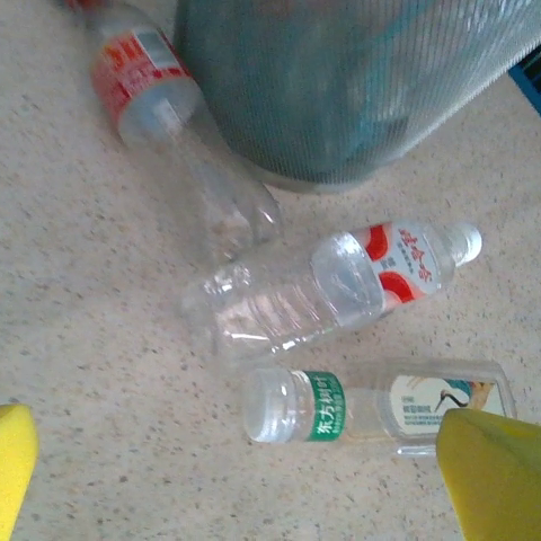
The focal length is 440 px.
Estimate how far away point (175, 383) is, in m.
0.27
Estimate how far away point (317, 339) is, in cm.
25.2
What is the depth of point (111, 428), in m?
0.25
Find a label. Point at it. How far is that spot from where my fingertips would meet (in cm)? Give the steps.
Where the fingertips would meet: pixel (234, 431), depth ≈ 9.3 cm
Label: pixel (330, 405), depth ≈ 24.0 cm
Ahead = object depth - fingertip depth = 24.0 - 9.3 = 14.7 cm
Right of the fingertips ≈ 5.5 cm
Down from the fingertips ≈ 4.0 cm
Straight-line distance = √(ahead² + right² + down²) = √(14.7² + 5.5² + 4.0²) = 16.2 cm
